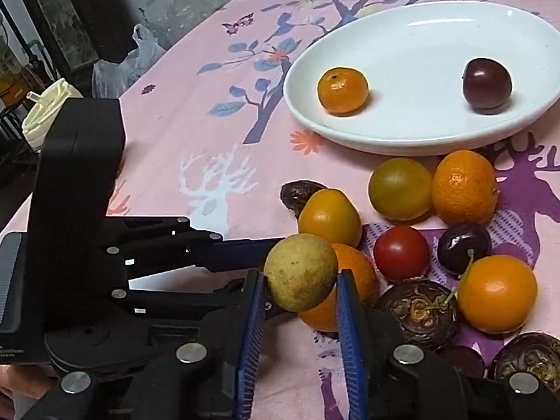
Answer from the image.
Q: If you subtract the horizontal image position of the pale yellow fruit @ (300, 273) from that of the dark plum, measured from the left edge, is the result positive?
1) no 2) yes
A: 2
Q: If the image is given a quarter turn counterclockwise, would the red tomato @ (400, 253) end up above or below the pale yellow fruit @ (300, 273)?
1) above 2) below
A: 1
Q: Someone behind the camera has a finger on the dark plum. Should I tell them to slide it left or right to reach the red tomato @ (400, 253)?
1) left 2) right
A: 1
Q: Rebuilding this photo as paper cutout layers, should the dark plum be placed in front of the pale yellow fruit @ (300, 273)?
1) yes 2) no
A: 2
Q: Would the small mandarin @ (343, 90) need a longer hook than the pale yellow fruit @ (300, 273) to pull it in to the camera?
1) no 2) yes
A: 2
